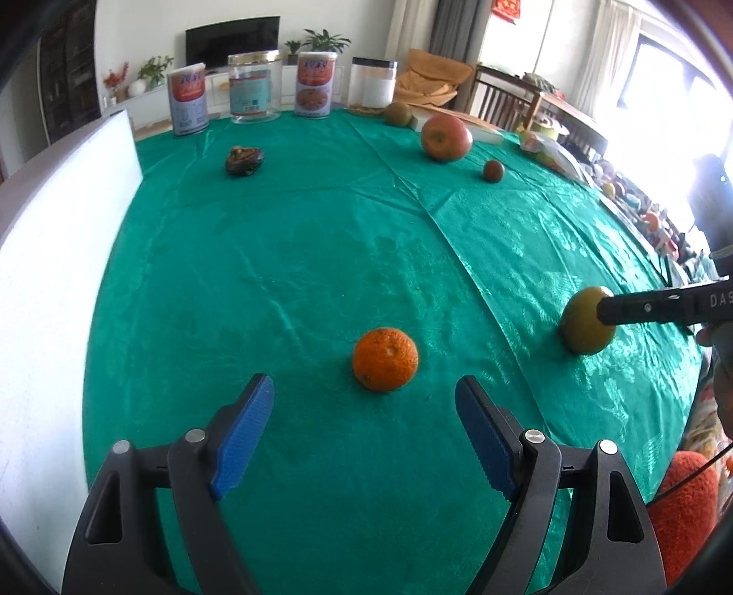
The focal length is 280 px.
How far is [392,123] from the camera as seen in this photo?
0.405 metres

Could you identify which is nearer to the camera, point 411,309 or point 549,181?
point 411,309

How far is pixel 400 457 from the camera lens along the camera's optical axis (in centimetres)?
12.0

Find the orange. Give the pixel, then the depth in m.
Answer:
(385, 359), 0.127 m

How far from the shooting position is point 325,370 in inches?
5.66

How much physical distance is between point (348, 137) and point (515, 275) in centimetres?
28.8

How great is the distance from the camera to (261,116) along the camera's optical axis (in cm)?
36.2

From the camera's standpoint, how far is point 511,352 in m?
0.165

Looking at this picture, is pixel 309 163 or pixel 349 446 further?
pixel 309 163

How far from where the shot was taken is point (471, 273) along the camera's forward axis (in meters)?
0.204

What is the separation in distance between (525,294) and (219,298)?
0.224m

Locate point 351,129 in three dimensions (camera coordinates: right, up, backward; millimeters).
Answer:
(-18, 263, -371)

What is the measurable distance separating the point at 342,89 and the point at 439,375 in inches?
21.82

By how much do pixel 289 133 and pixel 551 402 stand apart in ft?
1.392

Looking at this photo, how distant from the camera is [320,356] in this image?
0.486 feet

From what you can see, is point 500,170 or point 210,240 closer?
point 210,240

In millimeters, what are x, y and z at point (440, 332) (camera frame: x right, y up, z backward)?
(47, -18, -168)

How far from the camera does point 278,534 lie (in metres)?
0.089
